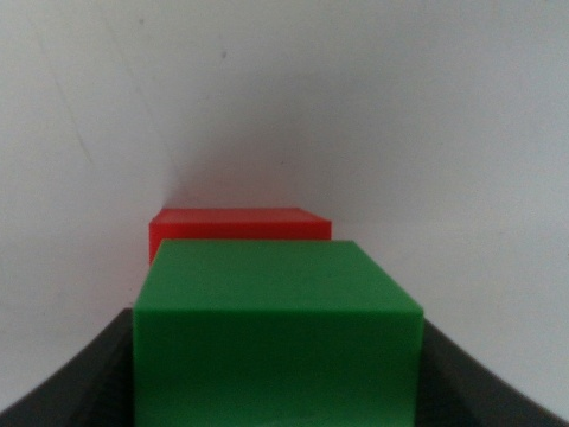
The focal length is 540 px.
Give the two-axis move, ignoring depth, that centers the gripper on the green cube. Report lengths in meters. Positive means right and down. 0.001, -0.017
